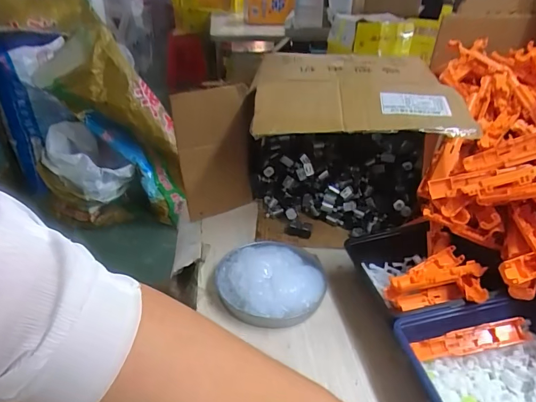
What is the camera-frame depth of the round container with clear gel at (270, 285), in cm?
52.5
